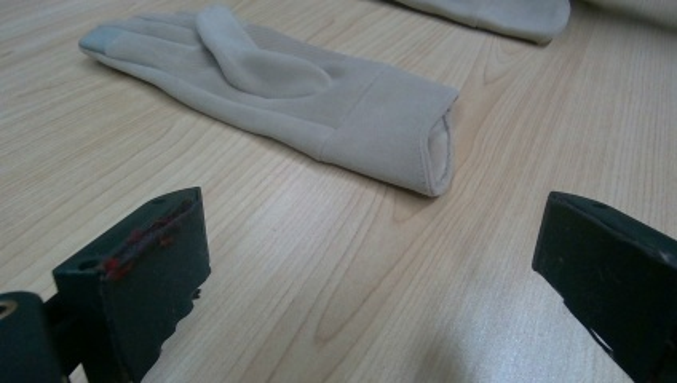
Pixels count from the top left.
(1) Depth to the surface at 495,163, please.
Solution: 6.8 inches
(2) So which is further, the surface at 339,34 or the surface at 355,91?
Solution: the surface at 339,34
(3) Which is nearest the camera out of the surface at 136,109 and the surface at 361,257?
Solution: the surface at 361,257
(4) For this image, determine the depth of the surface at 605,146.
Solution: 7.2 inches
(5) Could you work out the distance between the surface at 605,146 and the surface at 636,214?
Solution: 1.8 inches
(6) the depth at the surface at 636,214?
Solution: 6.0 inches
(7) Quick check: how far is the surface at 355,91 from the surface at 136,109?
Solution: 4.9 inches
